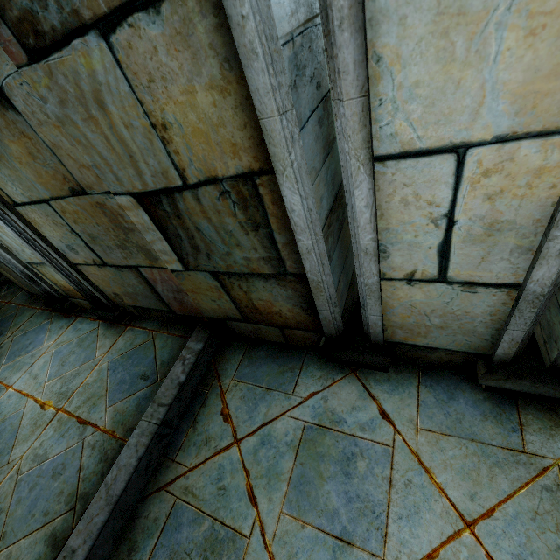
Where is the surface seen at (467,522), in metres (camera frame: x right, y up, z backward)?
(0.90, -1.17, -1.35)

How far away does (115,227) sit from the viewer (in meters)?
1.97

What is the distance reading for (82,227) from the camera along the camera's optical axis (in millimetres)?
2113

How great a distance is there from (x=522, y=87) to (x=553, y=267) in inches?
26.5

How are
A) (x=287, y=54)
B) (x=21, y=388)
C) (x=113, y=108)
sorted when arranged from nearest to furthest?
1. (x=287, y=54)
2. (x=113, y=108)
3. (x=21, y=388)

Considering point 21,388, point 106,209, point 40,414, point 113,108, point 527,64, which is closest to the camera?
point 527,64

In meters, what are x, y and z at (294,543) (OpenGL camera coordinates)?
(0.08, -1.39, -1.47)

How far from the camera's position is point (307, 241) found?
139 cm

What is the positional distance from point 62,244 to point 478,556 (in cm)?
341

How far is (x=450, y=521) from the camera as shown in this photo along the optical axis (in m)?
1.37

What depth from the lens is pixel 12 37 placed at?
117 centimetres

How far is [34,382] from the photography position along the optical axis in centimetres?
290

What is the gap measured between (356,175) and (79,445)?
2.82 meters

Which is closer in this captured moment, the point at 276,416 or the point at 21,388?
the point at 276,416

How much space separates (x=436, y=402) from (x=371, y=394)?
38 cm

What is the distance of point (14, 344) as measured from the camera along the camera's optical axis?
3502 millimetres

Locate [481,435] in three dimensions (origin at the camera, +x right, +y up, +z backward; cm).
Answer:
(113, -87, -157)

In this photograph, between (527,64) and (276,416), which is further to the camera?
(276,416)

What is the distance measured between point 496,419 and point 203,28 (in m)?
2.31

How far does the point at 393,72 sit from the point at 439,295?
3.34 ft

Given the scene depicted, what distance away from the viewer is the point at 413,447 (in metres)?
1.62

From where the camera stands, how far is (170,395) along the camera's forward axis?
2139mm
